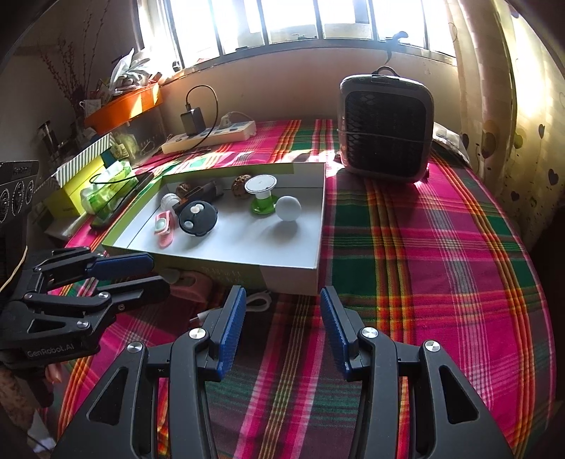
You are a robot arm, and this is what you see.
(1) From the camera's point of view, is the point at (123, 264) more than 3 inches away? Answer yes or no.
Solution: yes
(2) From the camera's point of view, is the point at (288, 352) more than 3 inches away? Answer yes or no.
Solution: yes
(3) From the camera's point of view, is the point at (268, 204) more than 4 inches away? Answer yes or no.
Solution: yes
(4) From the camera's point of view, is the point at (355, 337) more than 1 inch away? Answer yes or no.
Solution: yes
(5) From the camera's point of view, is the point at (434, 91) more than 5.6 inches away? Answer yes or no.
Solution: yes
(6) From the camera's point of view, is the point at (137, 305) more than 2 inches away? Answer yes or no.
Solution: yes
